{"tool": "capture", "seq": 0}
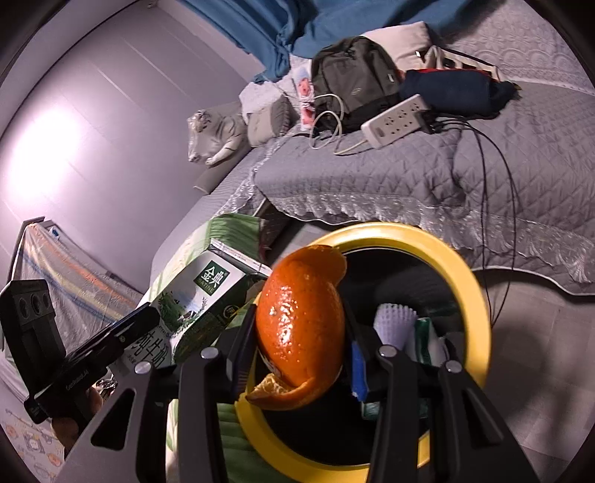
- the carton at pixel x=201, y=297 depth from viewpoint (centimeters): 17
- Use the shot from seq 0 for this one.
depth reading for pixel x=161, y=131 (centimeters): 157
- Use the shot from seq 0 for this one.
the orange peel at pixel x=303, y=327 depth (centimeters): 8
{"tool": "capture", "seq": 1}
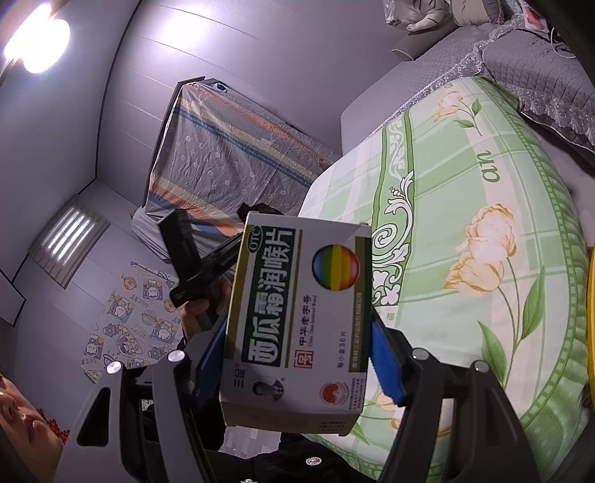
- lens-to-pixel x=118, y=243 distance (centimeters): 226
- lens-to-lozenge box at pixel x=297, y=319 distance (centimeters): 10
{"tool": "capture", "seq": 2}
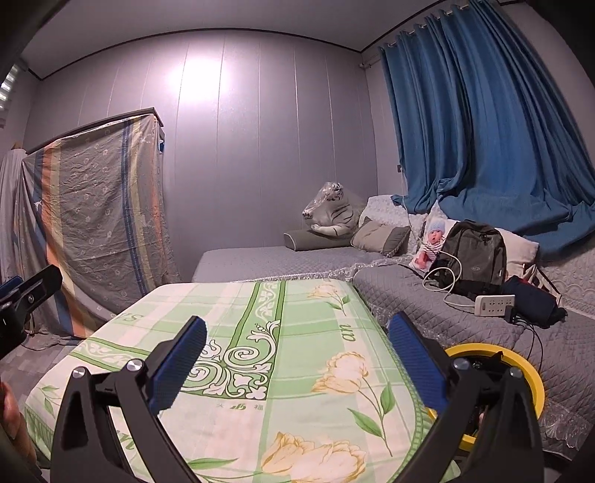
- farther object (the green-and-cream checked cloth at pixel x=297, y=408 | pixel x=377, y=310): pixel x=377, y=310
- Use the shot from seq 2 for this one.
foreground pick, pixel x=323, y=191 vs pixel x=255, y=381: pixel x=255, y=381
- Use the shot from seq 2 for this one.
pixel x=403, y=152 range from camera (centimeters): 182
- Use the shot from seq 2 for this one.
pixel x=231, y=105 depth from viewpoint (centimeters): 179
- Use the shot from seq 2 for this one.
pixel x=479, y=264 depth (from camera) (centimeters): 83
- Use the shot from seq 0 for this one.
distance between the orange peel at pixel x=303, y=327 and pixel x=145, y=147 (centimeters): 220
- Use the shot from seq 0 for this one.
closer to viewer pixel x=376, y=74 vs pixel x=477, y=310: pixel x=477, y=310
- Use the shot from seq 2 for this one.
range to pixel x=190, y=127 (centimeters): 171
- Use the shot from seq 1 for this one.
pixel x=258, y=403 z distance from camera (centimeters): 8
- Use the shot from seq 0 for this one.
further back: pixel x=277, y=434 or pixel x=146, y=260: pixel x=146, y=260
